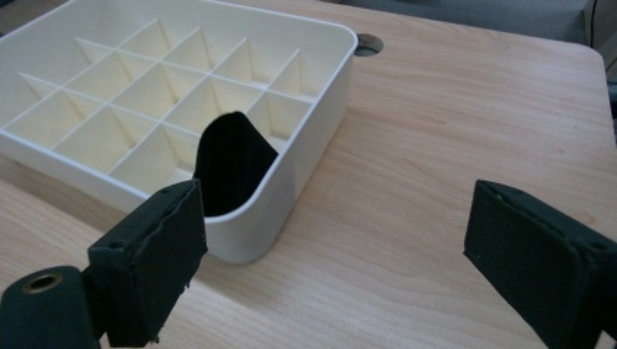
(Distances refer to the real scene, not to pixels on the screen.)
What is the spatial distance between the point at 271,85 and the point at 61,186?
7.89 inches

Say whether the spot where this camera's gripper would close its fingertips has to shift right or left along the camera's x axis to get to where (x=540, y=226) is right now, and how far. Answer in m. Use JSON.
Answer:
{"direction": "right", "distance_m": 0.041}

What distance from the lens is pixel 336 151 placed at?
0.279 meters

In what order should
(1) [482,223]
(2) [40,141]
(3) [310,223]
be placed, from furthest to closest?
(2) [40,141] → (3) [310,223] → (1) [482,223]

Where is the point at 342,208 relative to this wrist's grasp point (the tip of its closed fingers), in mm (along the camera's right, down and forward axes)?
(18, 17, 131)

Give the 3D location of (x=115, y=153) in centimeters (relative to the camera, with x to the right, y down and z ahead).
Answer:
(-17.0, -2.0, 28.0)

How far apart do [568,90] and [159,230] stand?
39.2 centimetres

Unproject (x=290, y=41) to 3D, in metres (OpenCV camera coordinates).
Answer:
(-0.015, -0.123, 0.288)

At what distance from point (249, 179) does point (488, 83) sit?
0.275m

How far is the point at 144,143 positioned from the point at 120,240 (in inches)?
7.66

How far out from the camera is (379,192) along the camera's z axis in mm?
251

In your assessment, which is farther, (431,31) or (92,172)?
(431,31)

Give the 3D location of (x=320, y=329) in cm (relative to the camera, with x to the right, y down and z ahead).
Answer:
(0.8, 9.5, 19.3)

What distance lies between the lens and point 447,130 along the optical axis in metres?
0.287

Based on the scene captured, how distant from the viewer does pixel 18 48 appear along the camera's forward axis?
0.286 meters

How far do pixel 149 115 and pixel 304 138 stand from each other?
181 mm

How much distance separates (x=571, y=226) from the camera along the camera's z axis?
0.215 feet

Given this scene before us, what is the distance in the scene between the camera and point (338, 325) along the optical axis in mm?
194

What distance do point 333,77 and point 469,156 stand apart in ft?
0.460

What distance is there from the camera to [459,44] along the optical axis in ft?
1.211

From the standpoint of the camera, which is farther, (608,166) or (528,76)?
(528,76)

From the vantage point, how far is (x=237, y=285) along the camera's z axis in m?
0.212

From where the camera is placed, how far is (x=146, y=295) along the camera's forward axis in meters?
0.064

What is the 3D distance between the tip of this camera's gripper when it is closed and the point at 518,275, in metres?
0.058

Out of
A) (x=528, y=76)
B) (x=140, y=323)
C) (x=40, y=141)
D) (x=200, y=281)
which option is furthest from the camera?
(x=528, y=76)

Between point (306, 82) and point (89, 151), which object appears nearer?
point (89, 151)

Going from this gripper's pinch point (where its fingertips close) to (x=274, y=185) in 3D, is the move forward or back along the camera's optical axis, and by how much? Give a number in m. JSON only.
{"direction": "forward", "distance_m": 0.069}
